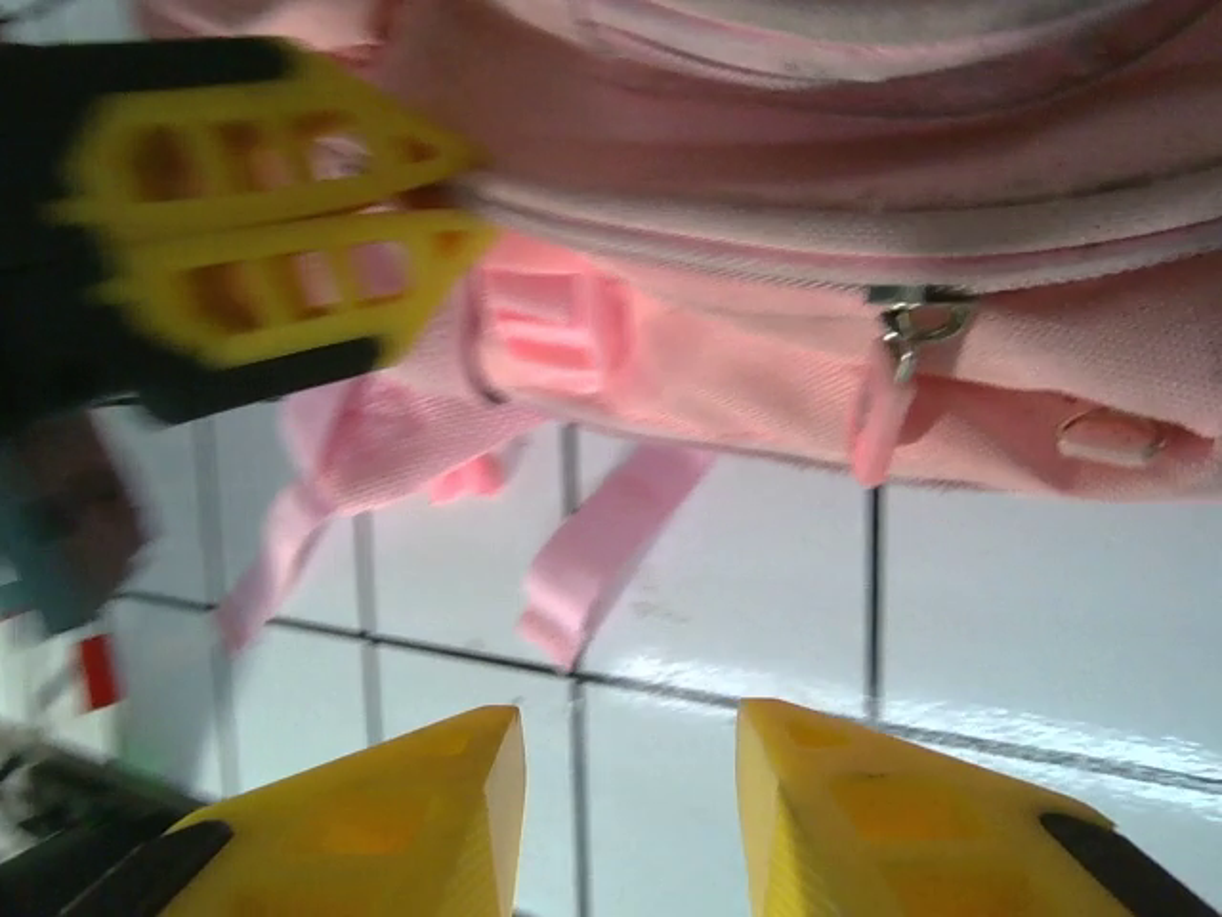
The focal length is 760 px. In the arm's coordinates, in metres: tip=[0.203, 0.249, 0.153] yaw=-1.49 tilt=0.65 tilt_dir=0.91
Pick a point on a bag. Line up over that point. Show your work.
Bag: at (802, 155)
Where the gripper would land: (864, 563)
Offset right in the picture ≈ 0.013 m (as if seen from straight overhead; perspective puts the point's pixel left of the landing spot)
Offset up in the picture ≈ 0.078 m
Picture right, in the arm's axes = (cos(yaw), sin(yaw)) = (cos(-1.49), sin(-1.49)) = (0.081, -0.997)
Picture up, in the arm's axes = (-sin(yaw), cos(yaw)) = (0.997, 0.081)
Move = offset right × picture right + offset up × picture up = 0.013 × (0.081, -0.997) + 0.078 × (0.997, 0.081) = (0.079, -0.007) m
Goal = tip + move = (0.203, 0.249) + (0.079, -0.007) = (0.282, 0.242) m
Length of the move = √(0.079² + (-0.007)²) = 0.079 m
Lined up before moving (within 0.02 m)? 0.079 ≥ 0.02, so no
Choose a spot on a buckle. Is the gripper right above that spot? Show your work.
Buckle: at (545, 325)
Where the gripper would land: (864, 563)
Offset right in the picture ≈ -0.051 m
Offset up in the picture ≈ 0.062 m
Picture right, in the arm's axes = (cos(yaw), sin(yaw)) = (cos(-1.49), sin(-1.49)) = (0.081, -0.997)
Picture up, in the arm's axes = (-sin(yaw), cos(yaw)) = (0.997, 0.081)
Move = offset right × picture right + offset up × picture up = -0.051 × (0.081, -0.997) + 0.062 × (0.997, 0.081) = (0.058, 0.056) m
Goal = tip + move = (0.203, 0.249) + (0.058, 0.056) = (0.261, 0.305) m
Length of the move = √(0.058² + 0.056²) = 0.081 m
Lined up (within 0.02 m)? 0.081 ≥ 0.02, so no
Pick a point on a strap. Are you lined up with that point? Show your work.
Strap: at (611, 554)
Where the gripper would land: (864, 563)
Offset right in the picture ≈ -0.078 m
Offset up in the picture ≈ -0.001 m
Picture right, in the arm's axes = (cos(yaw), sin(yaw)) = (cos(-1.49), sin(-1.49)) = (0.081, -0.997)
Picture up, in the arm's axes = (-sin(yaw), cos(yaw)) = (0.997, 0.081)
Move = offset right × picture right + offset up × picture up = -0.078 × (0.081, -0.997) + (-0.001) × (0.997, 0.081) = (-0.007, 0.078) m
Goal = tip + move = (0.203, 0.249) + (-0.007, 0.078) = (0.196, 0.327) m
Length of the move = √((-0.007)² + 0.078²) = 0.078 m
Lined up (within 0.02 m)? 0.078 ≥ 0.02, so no
